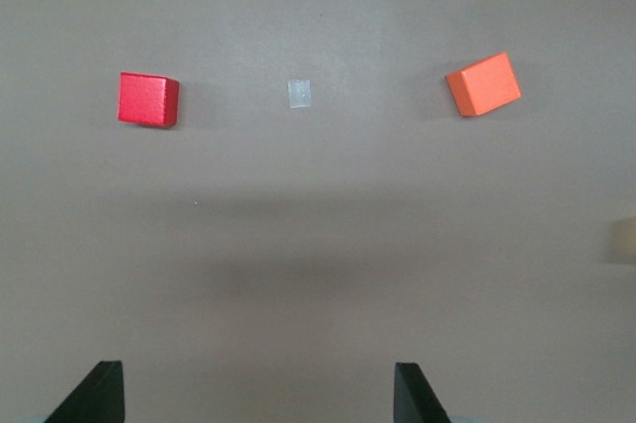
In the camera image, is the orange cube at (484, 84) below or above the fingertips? above
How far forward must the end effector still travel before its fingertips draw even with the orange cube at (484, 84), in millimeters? 314 millimeters
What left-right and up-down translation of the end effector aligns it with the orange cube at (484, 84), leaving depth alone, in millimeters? right: 207 millimeters; up: 152 millimeters
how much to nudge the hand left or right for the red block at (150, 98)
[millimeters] left: 134 millimeters
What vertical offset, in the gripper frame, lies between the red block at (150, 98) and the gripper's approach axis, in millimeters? up: 138 millimeters
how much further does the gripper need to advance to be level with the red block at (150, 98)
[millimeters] 321 millimeters
